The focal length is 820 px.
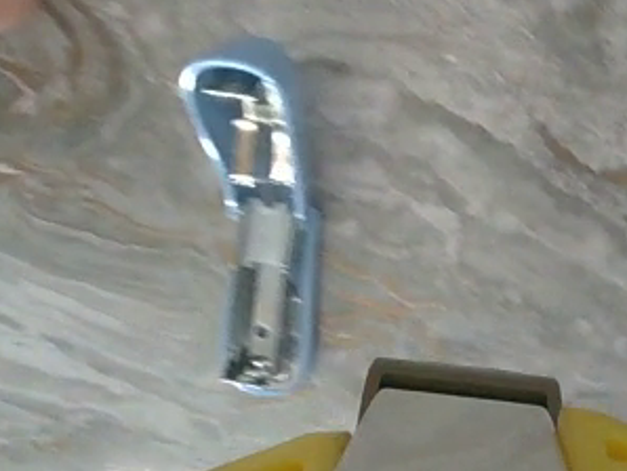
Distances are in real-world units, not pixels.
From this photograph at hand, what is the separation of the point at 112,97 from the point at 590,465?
0.719 feet

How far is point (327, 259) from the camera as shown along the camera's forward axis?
252 millimetres

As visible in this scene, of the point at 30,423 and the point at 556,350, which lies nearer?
the point at 556,350

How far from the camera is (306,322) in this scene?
0.821ft

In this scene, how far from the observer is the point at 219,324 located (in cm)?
26.6

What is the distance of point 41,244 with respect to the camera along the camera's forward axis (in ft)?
0.92

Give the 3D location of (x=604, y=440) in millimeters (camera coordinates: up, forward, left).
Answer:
(-21, 85, -30)

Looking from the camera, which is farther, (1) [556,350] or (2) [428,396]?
(1) [556,350]

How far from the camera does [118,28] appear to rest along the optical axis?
26.4 centimetres

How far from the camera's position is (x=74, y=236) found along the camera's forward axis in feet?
0.91

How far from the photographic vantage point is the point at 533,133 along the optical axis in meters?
0.23

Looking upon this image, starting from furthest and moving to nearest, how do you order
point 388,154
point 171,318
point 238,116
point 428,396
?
point 171,318 → point 388,154 → point 238,116 → point 428,396

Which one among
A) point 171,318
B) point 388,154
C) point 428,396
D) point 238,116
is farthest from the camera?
point 171,318

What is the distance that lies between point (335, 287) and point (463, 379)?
0.521 feet

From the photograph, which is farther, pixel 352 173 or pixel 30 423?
pixel 30 423

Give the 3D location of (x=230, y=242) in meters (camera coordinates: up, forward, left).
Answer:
(-0.002, 0.261, 0.025)

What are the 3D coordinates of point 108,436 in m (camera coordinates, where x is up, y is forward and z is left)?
(-0.064, 0.282, 0.064)

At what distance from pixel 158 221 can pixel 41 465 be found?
92mm

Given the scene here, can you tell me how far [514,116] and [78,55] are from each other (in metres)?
0.14

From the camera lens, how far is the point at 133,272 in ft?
0.89

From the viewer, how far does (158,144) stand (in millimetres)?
264

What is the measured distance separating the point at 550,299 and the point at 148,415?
13.2 cm

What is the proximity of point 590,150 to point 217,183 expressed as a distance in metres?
0.11
